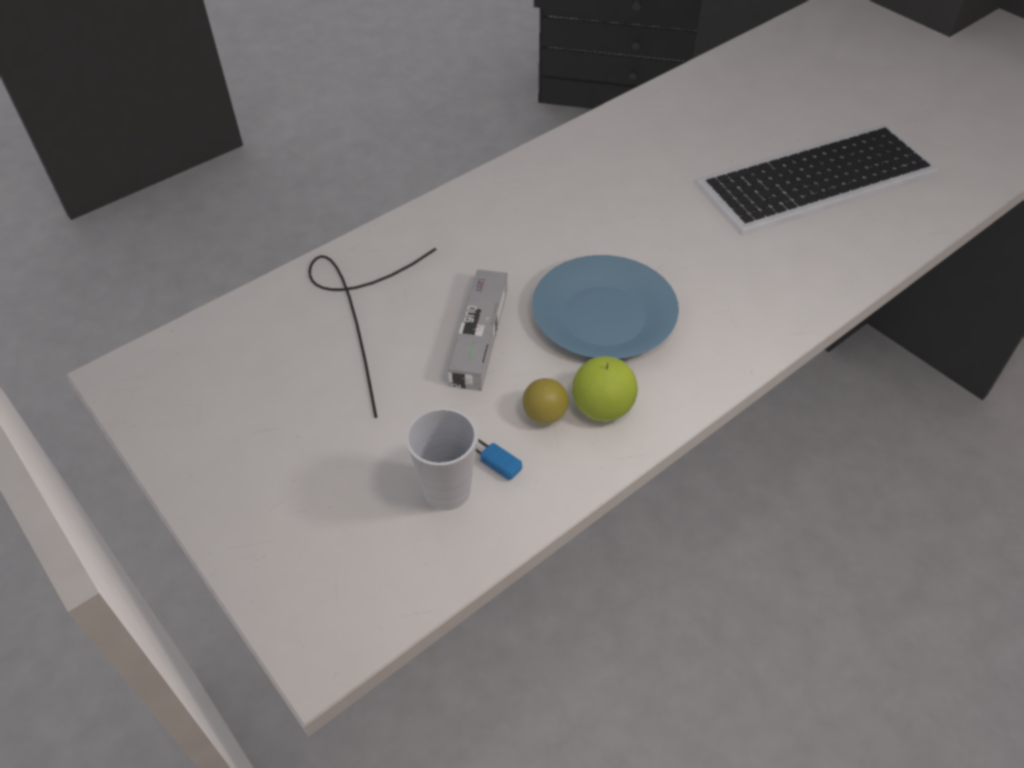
Of the plug at x=499, y=460 and the surface at x=614, y=290, the one in front from the camera's view is the plug at x=499, y=460.
The box at x=478, y=330 and the surface at x=762, y=425 differ in depth, and the closer of them is the box at x=478, y=330.
Of the pair the ball at x=545, y=401 and the surface at x=39, y=98, the one farther out is the surface at x=39, y=98.
In this photo, of the surface at x=439, y=437 and the surface at x=107, y=216, the more distant one is the surface at x=107, y=216.
The distance from the camera to the surface at x=398, y=106 is 10.2 ft.
